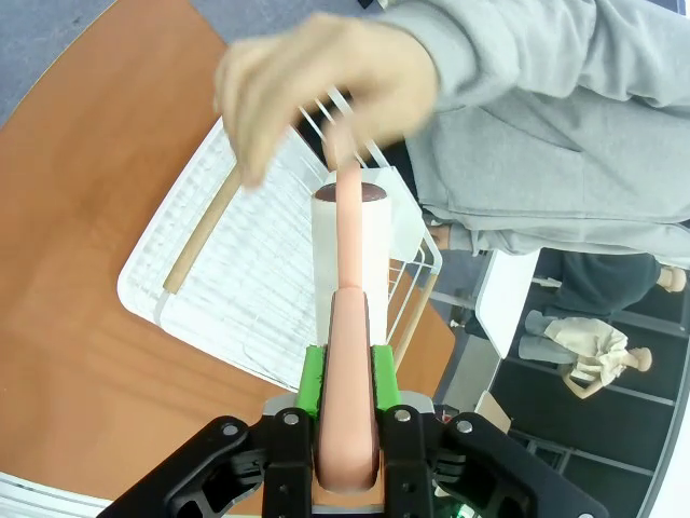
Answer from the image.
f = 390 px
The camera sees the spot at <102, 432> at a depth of 38.6 centimeters.
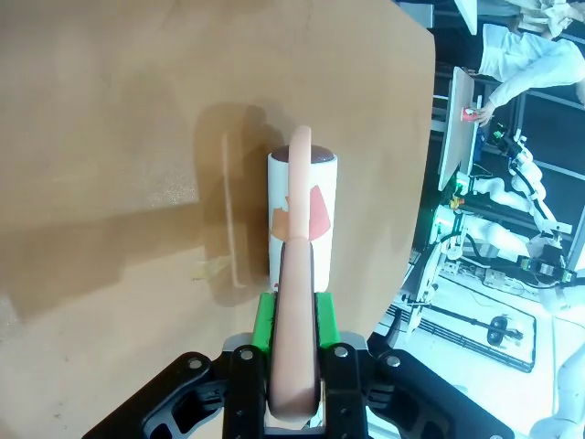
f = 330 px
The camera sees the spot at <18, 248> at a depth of 9.4 centimeters.
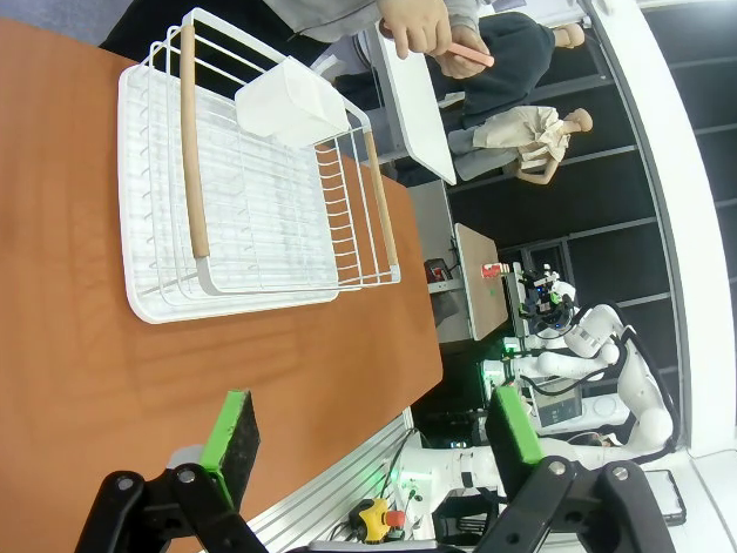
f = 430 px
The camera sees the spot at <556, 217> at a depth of 452.4 centimeters.
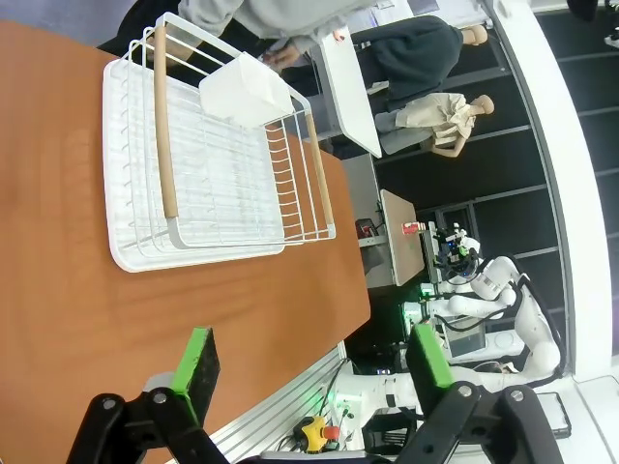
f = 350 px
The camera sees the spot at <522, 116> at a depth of 394.8 centimeters.
